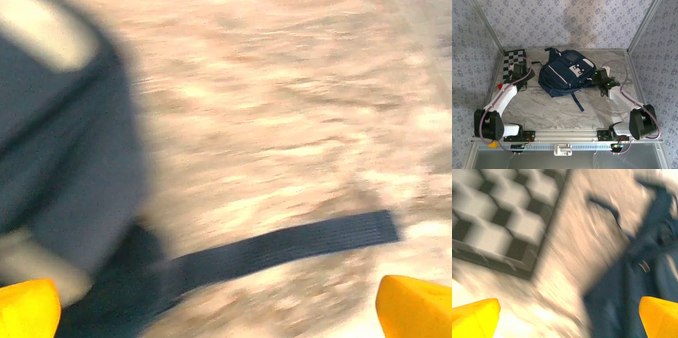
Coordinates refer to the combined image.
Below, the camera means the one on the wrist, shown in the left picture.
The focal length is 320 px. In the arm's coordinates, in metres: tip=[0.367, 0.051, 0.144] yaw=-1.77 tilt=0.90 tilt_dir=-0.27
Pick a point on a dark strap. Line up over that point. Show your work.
Dark strap: at (279, 250)
Going straight down, the gripper lands at: (200, 308)
Offset right in the picture ~ 0.051 m
Offset up in the picture ~ 0.036 m
Picture right, in the arm's axes = (cos(yaw), sin(yaw)) = (cos(-1.77), sin(-1.77)) = (-0.198, -0.980)
Picture up, in the arm's axes = (-sin(yaw), cos(yaw)) = (0.980, -0.198)
Move = offset right * picture right + offset up * picture up = 0.051 * (-0.198, -0.980) + 0.036 * (0.980, -0.198) = (0.025, -0.057) m
Target = tip + move = (0.367, 0.051) + (0.025, -0.057) = (0.392, -0.006) m
Length of the move = sqrt(0.025**2 + (-0.057)**2) = 0.062 m
Lined up before moving (within 0.02 m)? 0.062 >= 0.02, so no
